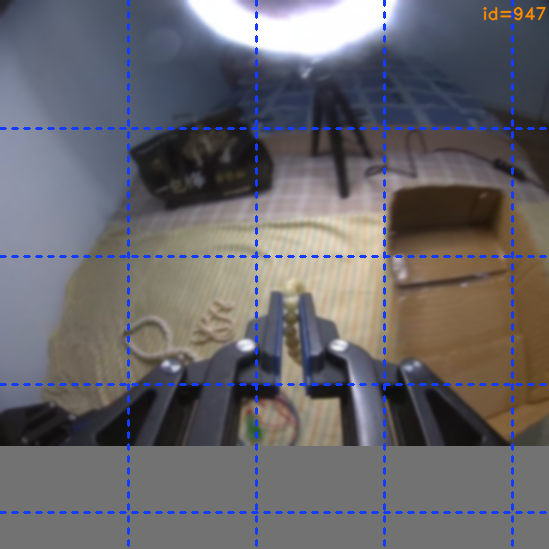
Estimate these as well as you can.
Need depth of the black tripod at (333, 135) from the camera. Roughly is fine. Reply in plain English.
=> About 32 centimetres.
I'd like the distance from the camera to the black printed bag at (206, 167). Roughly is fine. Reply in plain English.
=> The camera is 39 centimetres from the black printed bag at (206, 167).
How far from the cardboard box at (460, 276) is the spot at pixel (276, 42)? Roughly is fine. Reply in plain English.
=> It comes to 35 centimetres.
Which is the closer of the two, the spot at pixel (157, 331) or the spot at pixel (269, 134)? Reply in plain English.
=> The spot at pixel (157, 331).
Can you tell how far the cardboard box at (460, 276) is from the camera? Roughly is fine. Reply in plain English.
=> It's roughly 20 centimetres from the lens.
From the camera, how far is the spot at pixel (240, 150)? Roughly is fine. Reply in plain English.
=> Depth: 36 centimetres.
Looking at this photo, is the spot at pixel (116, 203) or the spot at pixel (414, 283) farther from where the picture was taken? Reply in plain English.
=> I think the spot at pixel (116, 203).
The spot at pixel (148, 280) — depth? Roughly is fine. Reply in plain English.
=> Close to 34 centimetres.
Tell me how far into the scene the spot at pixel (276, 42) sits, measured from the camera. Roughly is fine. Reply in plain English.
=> The spot at pixel (276, 42) sits about 24 centimetres away.
